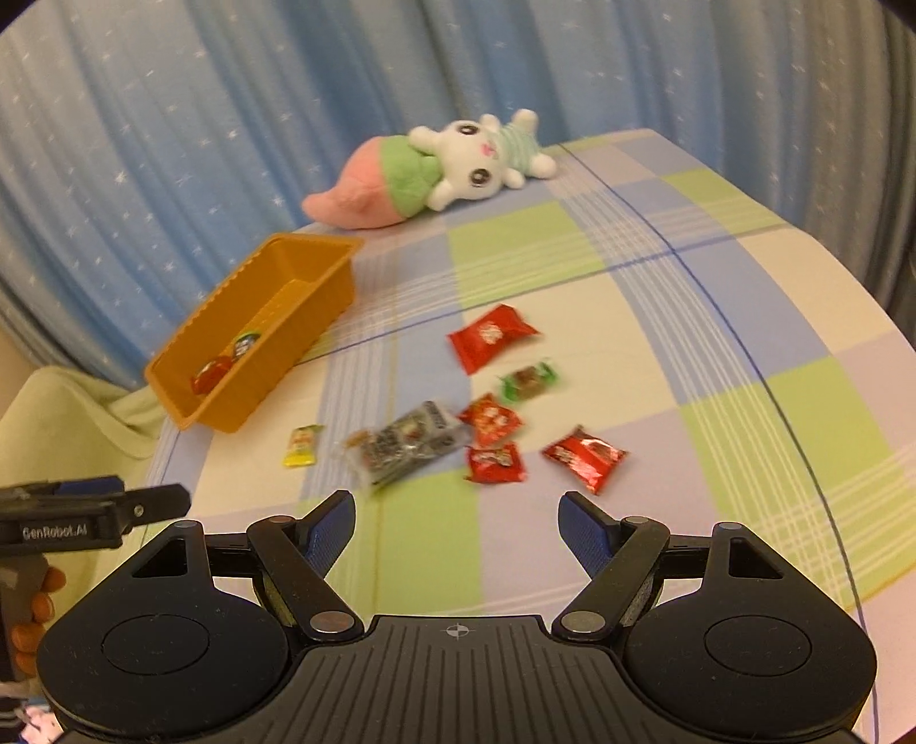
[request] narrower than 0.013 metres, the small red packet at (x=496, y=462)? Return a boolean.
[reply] false
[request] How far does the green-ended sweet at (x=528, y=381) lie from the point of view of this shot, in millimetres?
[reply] 307 millimetres
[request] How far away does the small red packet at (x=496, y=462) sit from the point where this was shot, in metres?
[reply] 0.270 metres
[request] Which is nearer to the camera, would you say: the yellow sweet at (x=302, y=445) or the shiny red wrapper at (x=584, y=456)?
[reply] the shiny red wrapper
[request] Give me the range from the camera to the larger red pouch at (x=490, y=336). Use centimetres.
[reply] 34.2 centimetres
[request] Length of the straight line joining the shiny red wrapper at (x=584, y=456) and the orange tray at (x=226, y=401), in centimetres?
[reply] 33.0 centimetres
